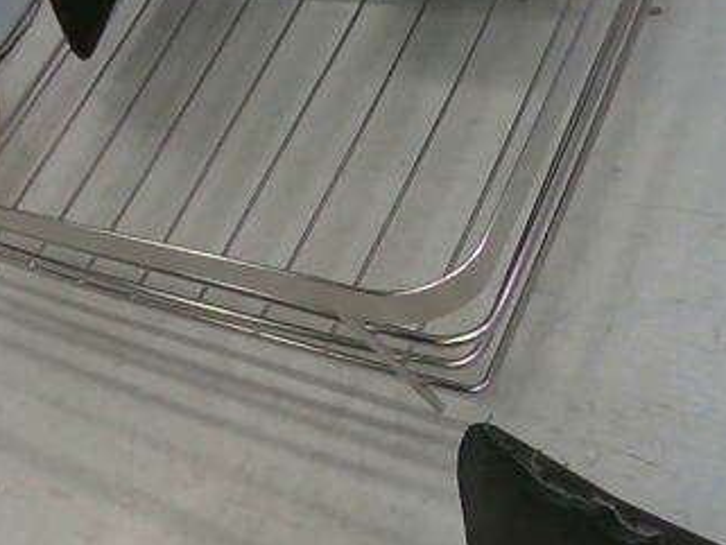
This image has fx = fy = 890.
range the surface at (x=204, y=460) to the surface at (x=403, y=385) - 8.0 centimeters
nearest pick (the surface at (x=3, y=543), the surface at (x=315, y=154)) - the surface at (x=3, y=543)
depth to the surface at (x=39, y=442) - 35.2 centimeters
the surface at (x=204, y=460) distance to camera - 32.7 centimeters
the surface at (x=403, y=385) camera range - 32.5 centimeters
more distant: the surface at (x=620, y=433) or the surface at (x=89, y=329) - the surface at (x=89, y=329)
